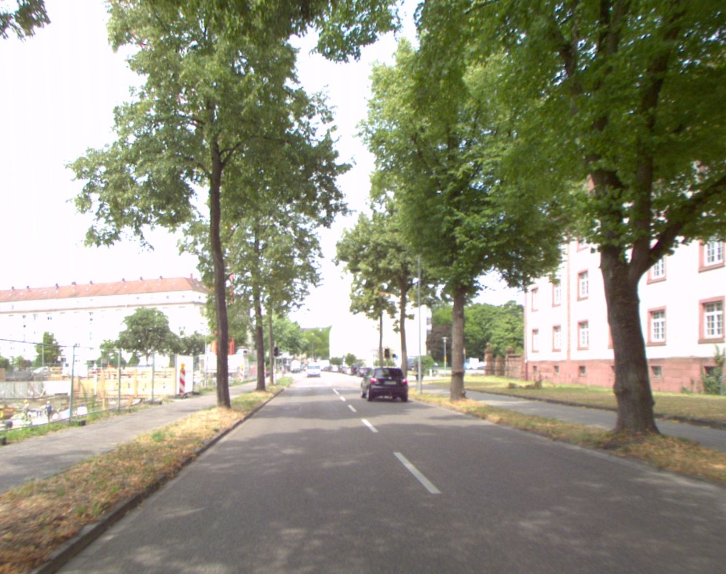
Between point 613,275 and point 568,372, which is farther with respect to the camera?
point 568,372

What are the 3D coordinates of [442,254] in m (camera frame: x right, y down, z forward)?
(3.08, -1.21, 22.41)

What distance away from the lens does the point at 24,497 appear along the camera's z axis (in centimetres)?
561

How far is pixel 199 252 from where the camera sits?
87.7ft

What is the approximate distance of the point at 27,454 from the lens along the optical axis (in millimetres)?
8619

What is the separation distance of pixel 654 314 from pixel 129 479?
29725 millimetres

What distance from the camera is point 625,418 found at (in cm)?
956

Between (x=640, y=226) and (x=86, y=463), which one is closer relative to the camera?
(x=86, y=463)

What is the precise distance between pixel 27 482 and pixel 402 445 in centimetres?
690

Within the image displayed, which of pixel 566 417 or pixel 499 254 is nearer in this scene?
pixel 566 417

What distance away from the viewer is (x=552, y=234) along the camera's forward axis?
21.4 m

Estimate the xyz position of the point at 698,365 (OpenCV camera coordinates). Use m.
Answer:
(15.44, 3.84, 26.28)

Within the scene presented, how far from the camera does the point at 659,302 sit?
2961 cm

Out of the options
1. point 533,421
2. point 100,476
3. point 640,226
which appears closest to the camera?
point 100,476

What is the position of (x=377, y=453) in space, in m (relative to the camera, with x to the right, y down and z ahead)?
(0.23, 3.14, 9.71)

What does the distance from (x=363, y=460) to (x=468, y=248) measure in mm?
12426

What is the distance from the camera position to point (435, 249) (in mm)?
23887

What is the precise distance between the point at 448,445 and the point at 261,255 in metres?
19.7

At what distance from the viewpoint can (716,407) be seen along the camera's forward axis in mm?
16589

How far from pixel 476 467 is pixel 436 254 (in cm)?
1463

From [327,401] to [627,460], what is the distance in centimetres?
1645

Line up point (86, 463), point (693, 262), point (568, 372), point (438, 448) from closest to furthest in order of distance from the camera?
point (86, 463) < point (438, 448) < point (693, 262) < point (568, 372)

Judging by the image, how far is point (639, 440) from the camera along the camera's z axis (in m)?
9.23
